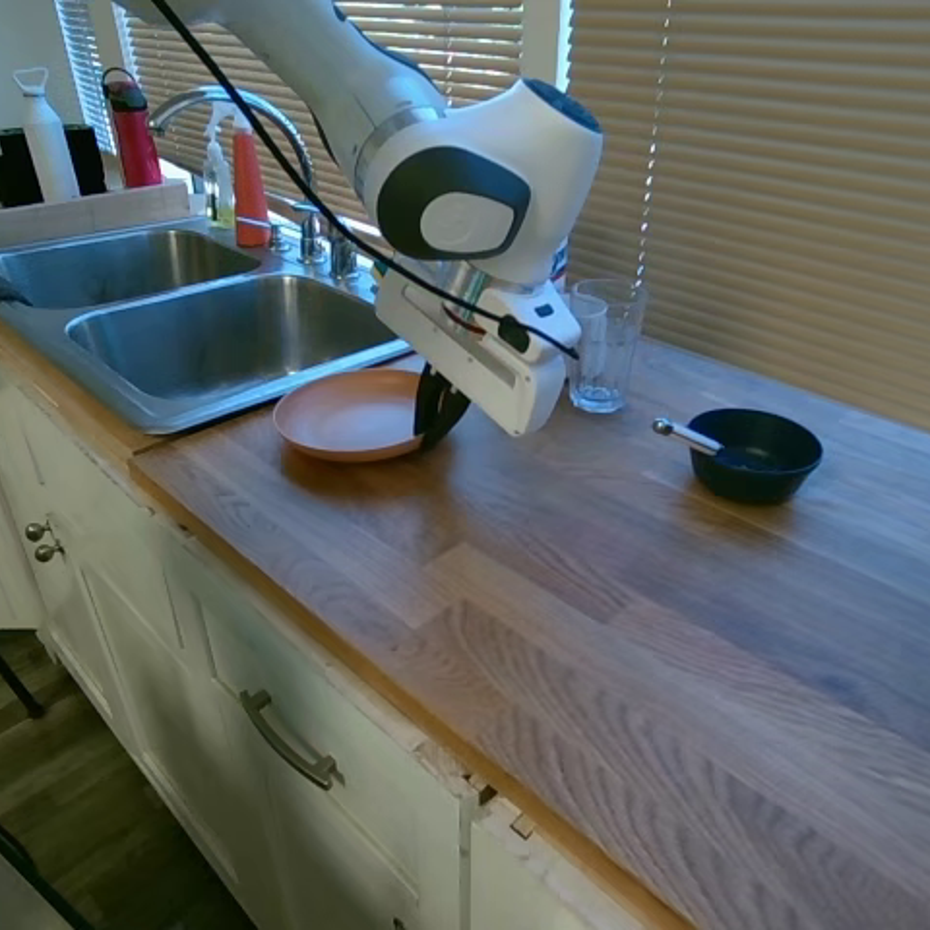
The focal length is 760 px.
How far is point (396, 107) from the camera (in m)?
0.517
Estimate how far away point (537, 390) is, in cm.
61.3
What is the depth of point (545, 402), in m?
0.629
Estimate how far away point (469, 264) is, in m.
0.590
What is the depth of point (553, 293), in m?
0.632
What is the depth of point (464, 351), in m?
0.659
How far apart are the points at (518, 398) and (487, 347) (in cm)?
5.1
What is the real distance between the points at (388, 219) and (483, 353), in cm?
17.0
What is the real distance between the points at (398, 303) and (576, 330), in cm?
17.1
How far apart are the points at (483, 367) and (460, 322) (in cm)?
4.3
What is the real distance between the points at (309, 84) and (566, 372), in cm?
29.0
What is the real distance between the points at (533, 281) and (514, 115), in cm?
12.7
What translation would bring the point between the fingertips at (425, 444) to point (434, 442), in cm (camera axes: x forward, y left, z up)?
-1.5, -1.0, 0.1
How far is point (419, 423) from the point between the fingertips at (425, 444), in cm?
2.9
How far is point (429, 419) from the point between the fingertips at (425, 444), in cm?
3.7
